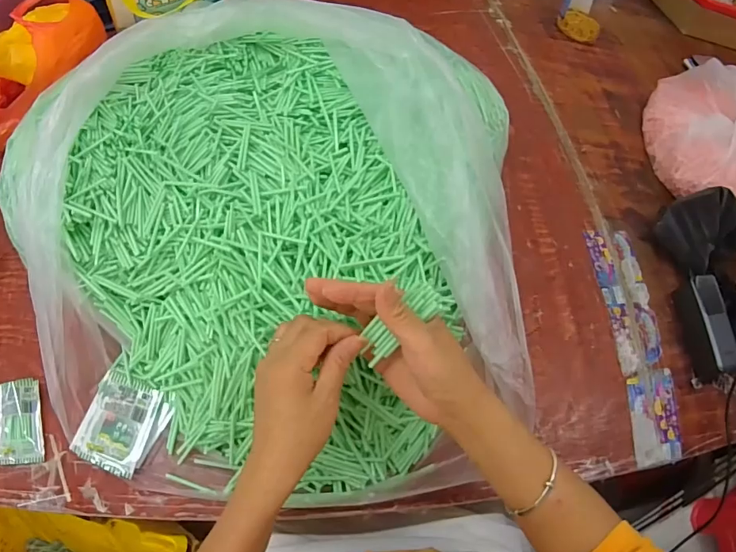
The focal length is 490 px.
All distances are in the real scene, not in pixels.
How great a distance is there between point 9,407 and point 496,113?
681mm

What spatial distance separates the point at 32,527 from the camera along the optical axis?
2.174ft

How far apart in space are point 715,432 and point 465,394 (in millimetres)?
474

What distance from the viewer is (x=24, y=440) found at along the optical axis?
17.04 inches

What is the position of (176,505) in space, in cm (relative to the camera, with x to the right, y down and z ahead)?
(-19.3, 23.5, 43.3)

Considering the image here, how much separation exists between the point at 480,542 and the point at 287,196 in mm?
485

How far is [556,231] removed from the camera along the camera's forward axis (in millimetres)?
636

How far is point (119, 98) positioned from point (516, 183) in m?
0.534

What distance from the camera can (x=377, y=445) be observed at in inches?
18.02

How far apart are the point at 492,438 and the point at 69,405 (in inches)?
17.14

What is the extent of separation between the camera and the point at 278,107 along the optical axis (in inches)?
21.85

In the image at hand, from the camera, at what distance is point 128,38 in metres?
0.469

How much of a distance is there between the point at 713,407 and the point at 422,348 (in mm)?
517

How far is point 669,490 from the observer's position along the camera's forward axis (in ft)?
3.624

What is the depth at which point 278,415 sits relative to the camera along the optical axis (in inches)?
13.02

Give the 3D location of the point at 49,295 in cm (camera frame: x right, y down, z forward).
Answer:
(-31.6, 1.3, 41.5)

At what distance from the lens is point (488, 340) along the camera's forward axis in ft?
1.451

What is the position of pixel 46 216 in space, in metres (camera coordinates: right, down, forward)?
(-0.317, -0.069, 0.410)
